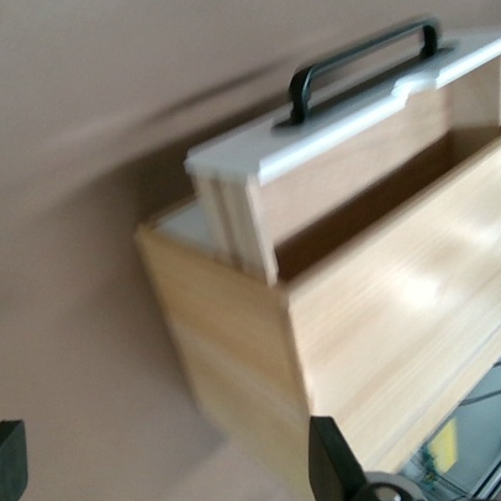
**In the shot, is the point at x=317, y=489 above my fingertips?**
No.

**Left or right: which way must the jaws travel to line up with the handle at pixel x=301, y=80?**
Should be right.

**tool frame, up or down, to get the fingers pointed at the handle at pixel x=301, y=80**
The gripper should go up.

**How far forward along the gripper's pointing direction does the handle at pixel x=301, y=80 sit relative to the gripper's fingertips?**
18.1 cm in the pointing direction.

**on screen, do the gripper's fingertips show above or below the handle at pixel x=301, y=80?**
The gripper's fingertips appear below the handle at pixel x=301, y=80 in the camera image.

